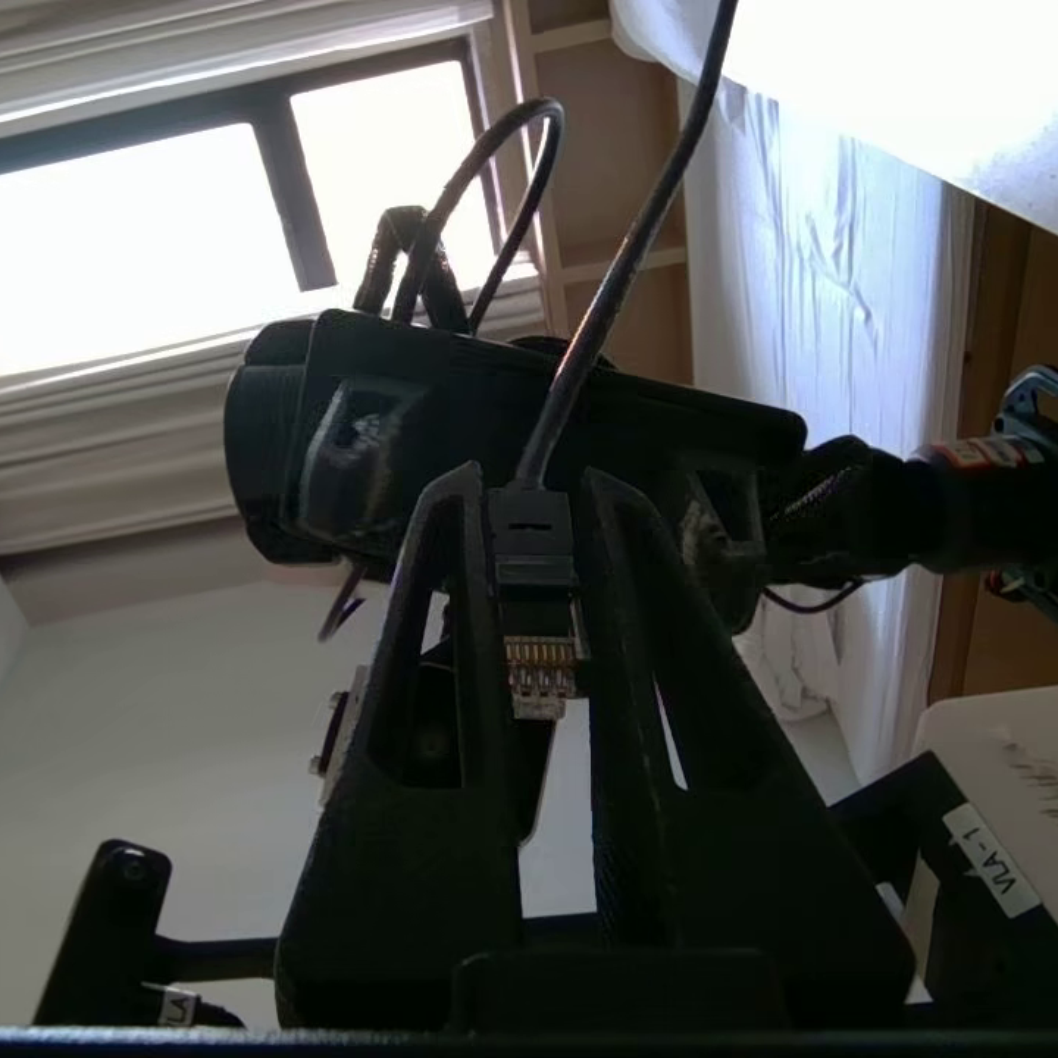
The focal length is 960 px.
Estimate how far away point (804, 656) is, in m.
2.06
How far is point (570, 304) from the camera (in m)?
2.56
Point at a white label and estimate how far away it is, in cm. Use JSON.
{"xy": [974, 839], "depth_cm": 29.0}
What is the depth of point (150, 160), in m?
2.47
